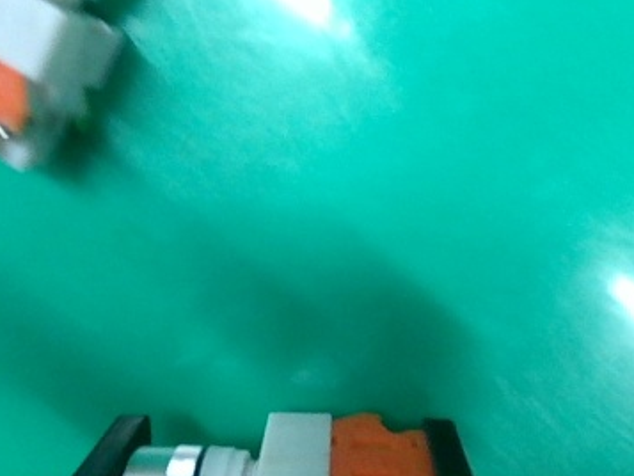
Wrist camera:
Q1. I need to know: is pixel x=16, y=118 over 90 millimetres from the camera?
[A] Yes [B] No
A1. A

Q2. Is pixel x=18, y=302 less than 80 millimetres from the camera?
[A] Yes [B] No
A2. B

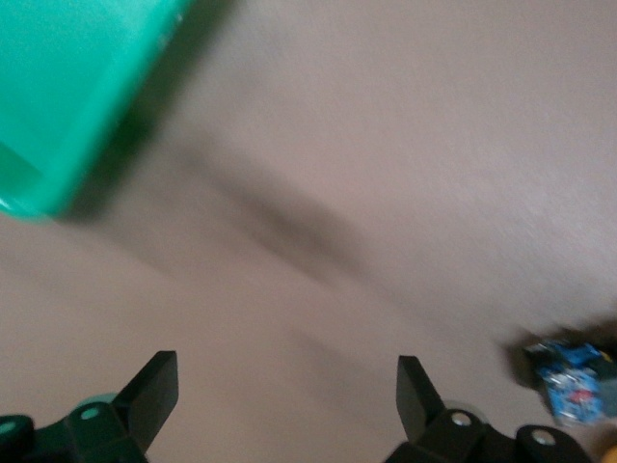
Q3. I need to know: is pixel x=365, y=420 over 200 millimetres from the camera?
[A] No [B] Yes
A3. B

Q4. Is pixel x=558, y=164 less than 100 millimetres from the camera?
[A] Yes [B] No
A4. B

